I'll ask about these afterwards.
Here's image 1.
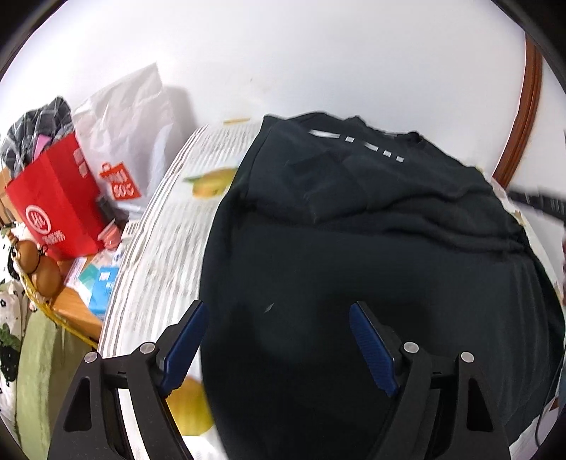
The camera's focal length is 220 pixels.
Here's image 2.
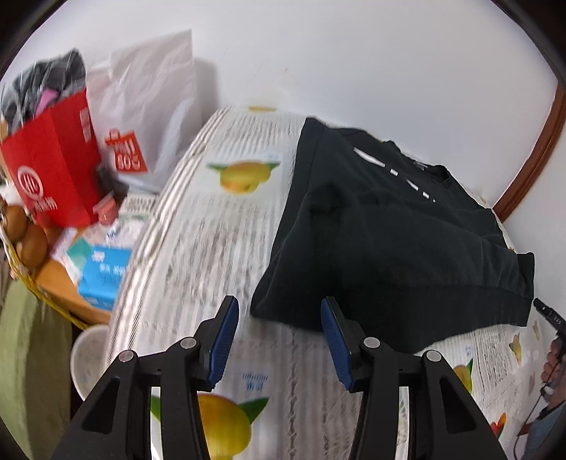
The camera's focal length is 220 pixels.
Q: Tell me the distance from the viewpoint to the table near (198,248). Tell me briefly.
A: About 17.4 cm.
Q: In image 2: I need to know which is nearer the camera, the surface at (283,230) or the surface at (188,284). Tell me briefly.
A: The surface at (188,284) is in front.
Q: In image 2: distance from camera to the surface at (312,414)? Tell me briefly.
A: About 11.7 cm from the camera.
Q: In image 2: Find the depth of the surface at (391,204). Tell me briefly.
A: 22.5 cm or so.
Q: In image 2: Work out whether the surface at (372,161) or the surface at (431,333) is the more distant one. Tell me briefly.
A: The surface at (372,161) is more distant.
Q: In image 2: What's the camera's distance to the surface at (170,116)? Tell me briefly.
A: The camera is 30.1 cm from the surface at (170,116).
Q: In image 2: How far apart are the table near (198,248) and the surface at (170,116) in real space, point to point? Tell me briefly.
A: Roughly 29.3 cm.
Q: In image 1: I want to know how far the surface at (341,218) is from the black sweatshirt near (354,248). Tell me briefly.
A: Estimated: 3.8 cm.
